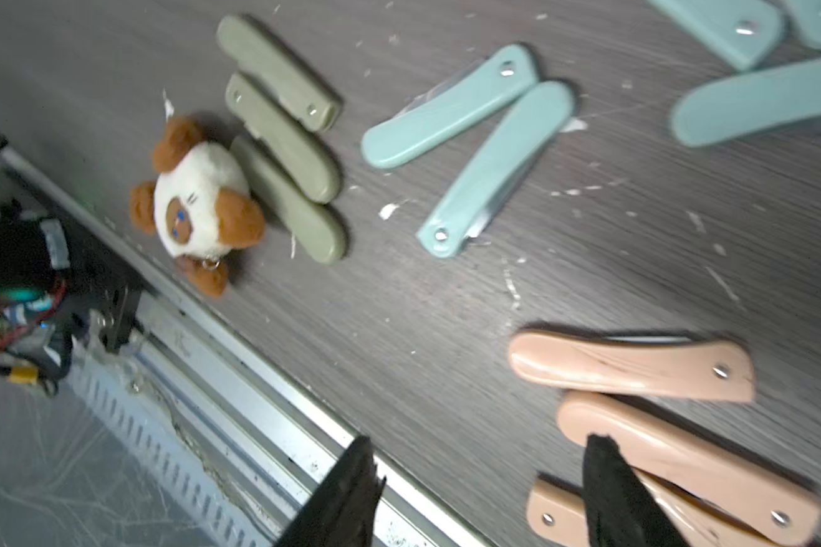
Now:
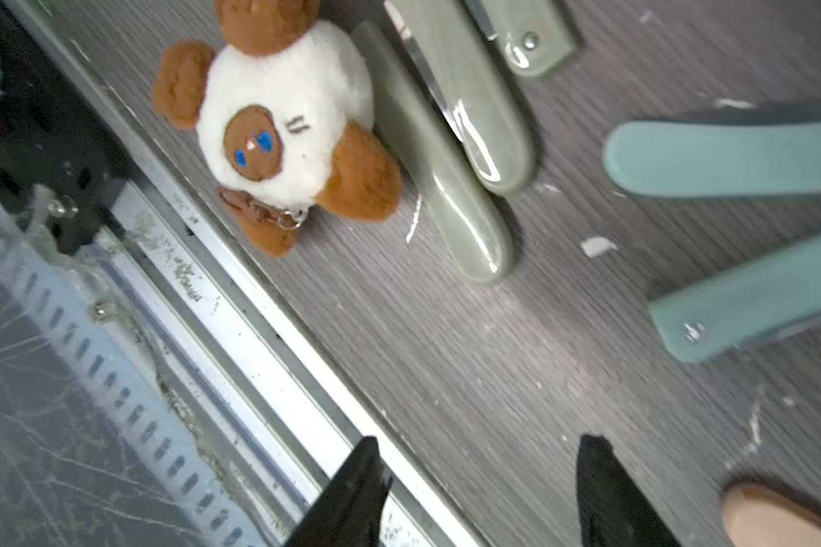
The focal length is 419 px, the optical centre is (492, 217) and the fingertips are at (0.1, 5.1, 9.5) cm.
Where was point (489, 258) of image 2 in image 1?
[329, 245]
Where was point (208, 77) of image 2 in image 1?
[154, 196]
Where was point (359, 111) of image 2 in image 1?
[227, 181]
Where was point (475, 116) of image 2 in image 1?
[296, 162]
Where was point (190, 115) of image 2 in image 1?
[150, 221]
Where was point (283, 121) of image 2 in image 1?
[185, 199]
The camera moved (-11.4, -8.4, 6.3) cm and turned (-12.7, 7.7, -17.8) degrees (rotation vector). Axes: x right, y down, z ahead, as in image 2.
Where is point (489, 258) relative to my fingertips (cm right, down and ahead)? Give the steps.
Same point in image 1: (329, 245)
Lens distortion: small
With the camera's turn undone = (329, 245) rotated by (12.7, -7.7, 17.8) degrees = (270, 86)
Shift in x = 270 - 489 = -219 px
Pixels from centre = 270 - 492 = -222 px
Depth = (focal length * move right - pixels from centre * move ahead) / shift = (419 * (-11.4) - (-222) * 6.3) / (-219) = (-4776.6 - (-1398.6)) / (-219) = -3378 / (-219) = 15.4 cm
Right of the camera = (x - centre x) * depth / focal length = (489 - 492) * 15.4 / 419 = -0.1 cm
Down from the camera = (y - centre y) * depth / focal length = (258 - 217) * 15.4 / 419 = 1.5 cm
From the fingertips = (right, down, depth) - fingertips = (-0.1, 1.5, 15.4) - (0.1, 5.1, 9.5) = (-0.2, -3.6, 5.9) cm
Between the fingers? no
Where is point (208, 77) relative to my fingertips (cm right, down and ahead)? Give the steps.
Same point in image 1: (154, 196)
Lens distortion: small
With the camera's turn undone = (154, 196) rotated by (12.7, -7.7, 17.8) degrees = (64, -45)
Shift in x = 64 - 208 = -144 px
Pixels from centre = 64 - 492 = -428 px
Depth = (focal length * move right - pixels from centre * move ahead) / shift = (419 * (-11.4) - (-428) * 6.3) / (-144) = (-4776.6 - (-2696.4)) / (-144) = -2080.2 / (-144) = 14.4 cm
Right of the camera ≈ -9.7 cm
Down from the camera ≈ -4.5 cm
From the fingertips = (right, down, depth) - fingertips = (-9.7, -4.5, 14.4) - (0.1, 5.1, 9.5) = (-9.8, -9.6, 4.9) cm
Between the fingers? no
